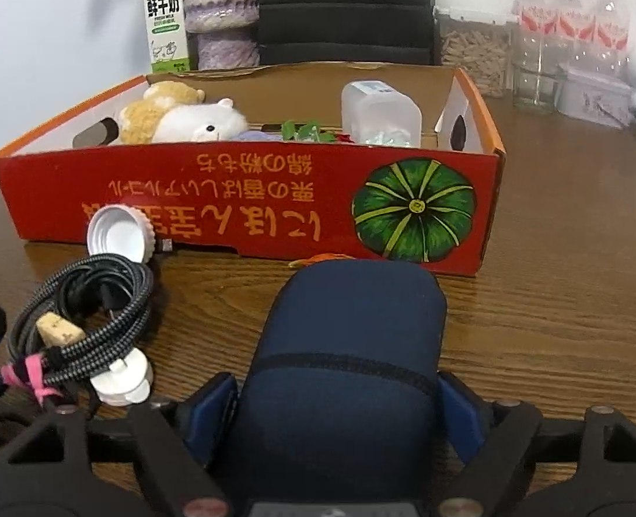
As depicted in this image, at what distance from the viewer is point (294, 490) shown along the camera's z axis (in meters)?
0.105

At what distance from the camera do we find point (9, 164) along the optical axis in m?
0.240

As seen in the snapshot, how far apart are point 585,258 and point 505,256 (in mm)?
57

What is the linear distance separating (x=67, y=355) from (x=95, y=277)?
0.053m

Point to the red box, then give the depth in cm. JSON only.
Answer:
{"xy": [247, 202], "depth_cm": 22.2}

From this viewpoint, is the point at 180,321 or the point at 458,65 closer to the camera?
the point at 180,321

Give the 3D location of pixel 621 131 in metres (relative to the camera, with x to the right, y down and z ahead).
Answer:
(0.412, -0.182, 0.471)

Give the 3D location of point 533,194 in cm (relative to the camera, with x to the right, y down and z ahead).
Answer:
(16.7, -5.2, 30.7)

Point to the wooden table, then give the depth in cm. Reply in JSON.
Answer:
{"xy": [597, 314], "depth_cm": 19.6}

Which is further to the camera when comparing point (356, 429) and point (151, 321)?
point (151, 321)

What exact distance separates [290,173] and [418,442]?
13.8cm

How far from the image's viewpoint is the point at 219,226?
0.236 meters

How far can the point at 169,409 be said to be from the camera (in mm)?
97

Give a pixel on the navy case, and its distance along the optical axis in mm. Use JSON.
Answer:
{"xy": [346, 355], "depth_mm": 131}

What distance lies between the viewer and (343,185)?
0.674 feet

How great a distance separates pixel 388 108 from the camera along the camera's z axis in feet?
0.917

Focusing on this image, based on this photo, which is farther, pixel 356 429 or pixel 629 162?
pixel 629 162

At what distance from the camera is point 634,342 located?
176 mm

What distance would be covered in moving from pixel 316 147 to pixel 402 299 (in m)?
0.085

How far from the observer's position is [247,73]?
1.333 feet
